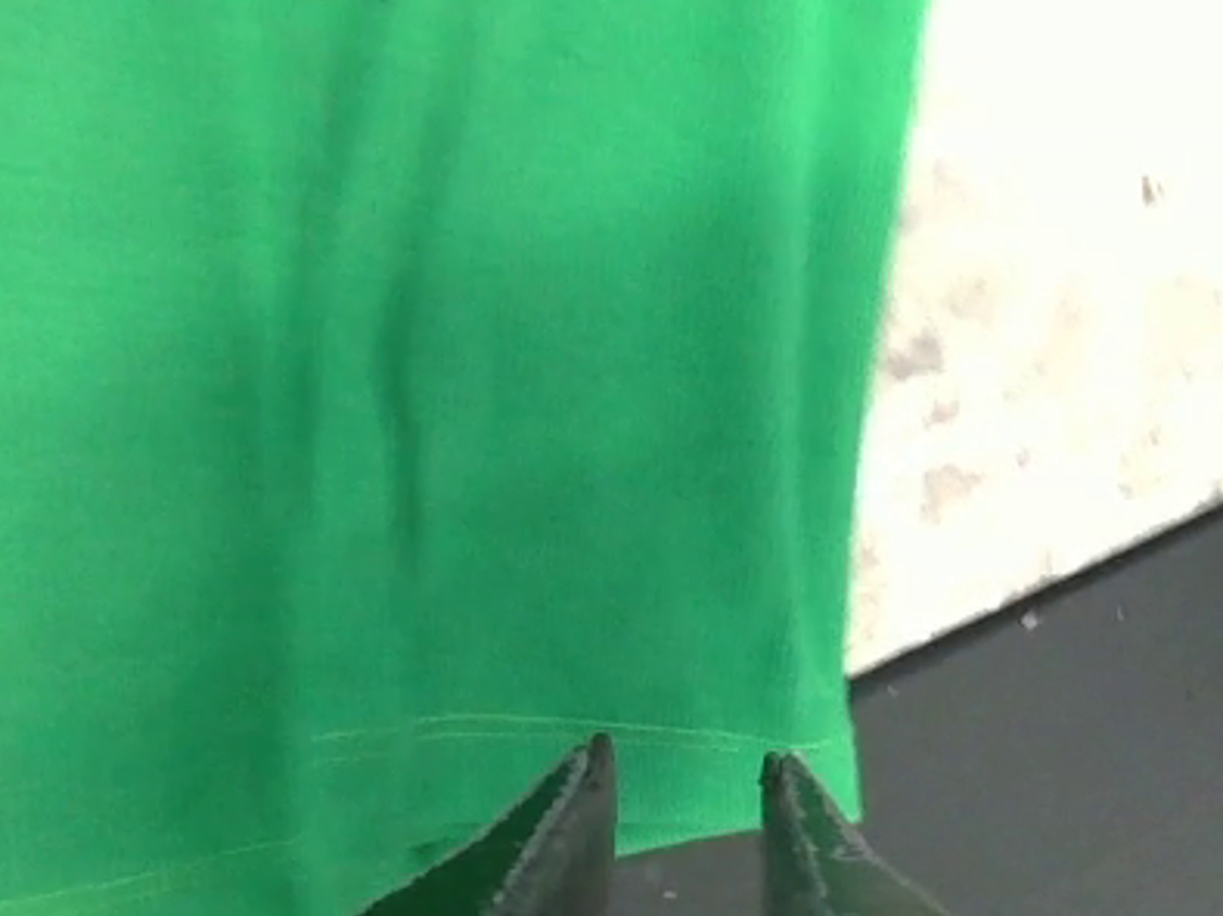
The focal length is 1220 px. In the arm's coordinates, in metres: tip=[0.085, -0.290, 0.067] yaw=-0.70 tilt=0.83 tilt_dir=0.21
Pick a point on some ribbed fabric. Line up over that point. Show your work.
Ribbed fabric: at (315, 305)
Spot straight below the gripper: (524, 677)
Gap right in the picture ≈ -0.027 m
Gap up in the picture ≈ 0.056 m
Picture right, in the arm's axes = (cos(yaw), sin(yaw)) = (cos(-0.70), sin(-0.70)) = (0.765, -0.644)
Picture up, in the arm's axes = (-sin(yaw), cos(yaw)) = (0.644, 0.765)
Move = gap right * picture right + gap up * picture up = -0.027 * (0.765, -0.644) + 0.056 * (0.644, 0.765) = (0.015, 0.060) m
New position = tip + move = (0.085, -0.290) + (0.015, 0.060) = (0.100, -0.230) m
Length of the move = sqrt(0.015^2 + 0.060^2) = 0.062 m
Lined up already (within 0.02 m)? 0.062 >= 0.02, so no
